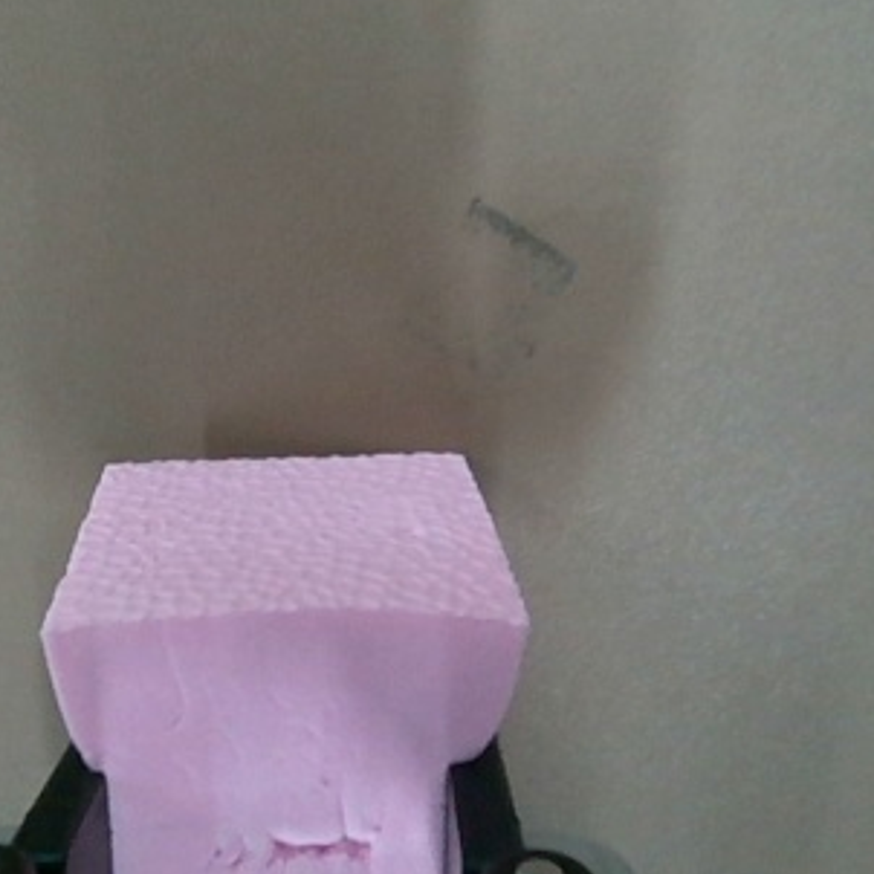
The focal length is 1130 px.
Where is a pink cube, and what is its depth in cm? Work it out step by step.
Position in the image: (282, 777)
Opposite edges: (81, 757), (492, 740)
Span in pixels = sqrt((492 - 81)^2 + (757 - 740)^2) = 411 px
Real span ≈ 5.2 cm
Distance = focal length * real span / span in pixels = 1130 * 5.2 / 411 = 14.3 cm
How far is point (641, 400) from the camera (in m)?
0.183
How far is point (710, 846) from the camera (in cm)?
20.3
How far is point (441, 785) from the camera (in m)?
0.144
